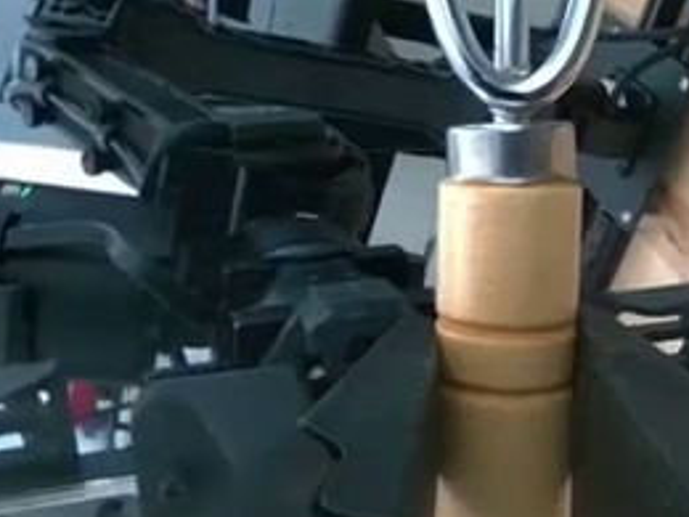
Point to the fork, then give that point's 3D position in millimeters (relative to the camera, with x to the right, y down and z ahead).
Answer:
[502,263], at (17, 1, 92)

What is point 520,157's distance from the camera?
9.2 centimetres

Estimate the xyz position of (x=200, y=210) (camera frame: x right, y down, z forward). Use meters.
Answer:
(-0.046, -0.016, 0.282)

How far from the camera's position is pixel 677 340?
184 mm

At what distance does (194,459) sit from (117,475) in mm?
34

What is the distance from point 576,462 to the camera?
0.10 meters

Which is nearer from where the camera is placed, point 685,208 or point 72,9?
point 72,9

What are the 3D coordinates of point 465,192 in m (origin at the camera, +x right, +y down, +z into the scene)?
(0.013, -0.007, 0.093)

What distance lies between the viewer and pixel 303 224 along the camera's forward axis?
0.27 m

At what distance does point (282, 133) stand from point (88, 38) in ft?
0.52

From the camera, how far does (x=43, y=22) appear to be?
0.41m

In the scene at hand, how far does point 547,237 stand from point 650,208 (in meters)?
0.57

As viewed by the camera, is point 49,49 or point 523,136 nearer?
point 523,136

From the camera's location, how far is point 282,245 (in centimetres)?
24.9

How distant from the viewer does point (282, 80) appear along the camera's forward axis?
538mm

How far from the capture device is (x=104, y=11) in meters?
0.44

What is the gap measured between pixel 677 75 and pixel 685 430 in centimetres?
55.9

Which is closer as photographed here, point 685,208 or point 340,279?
point 340,279
